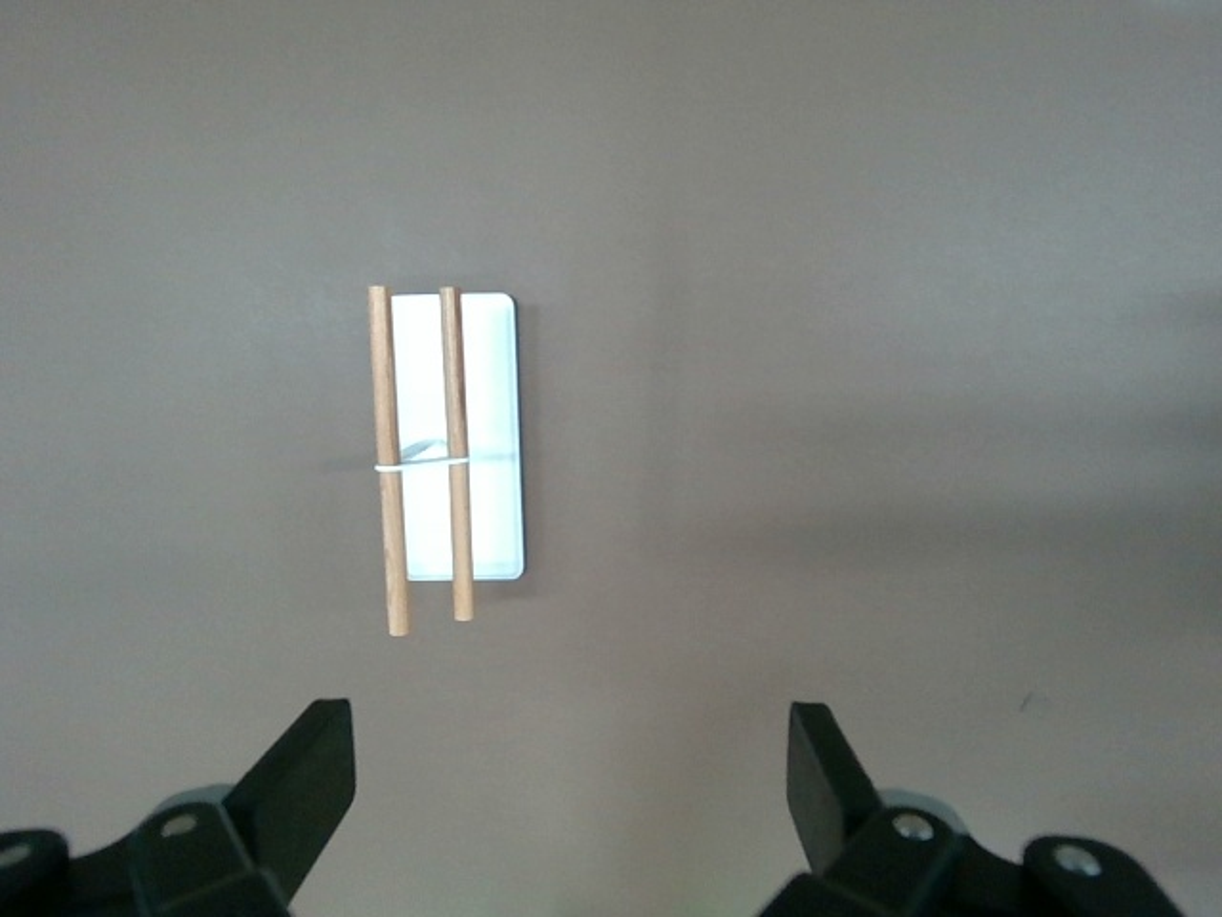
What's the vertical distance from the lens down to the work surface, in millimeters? about 623 mm
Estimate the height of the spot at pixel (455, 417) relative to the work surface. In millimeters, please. about 63 mm
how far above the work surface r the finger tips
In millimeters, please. about 469 mm
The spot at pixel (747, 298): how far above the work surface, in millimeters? about 0 mm
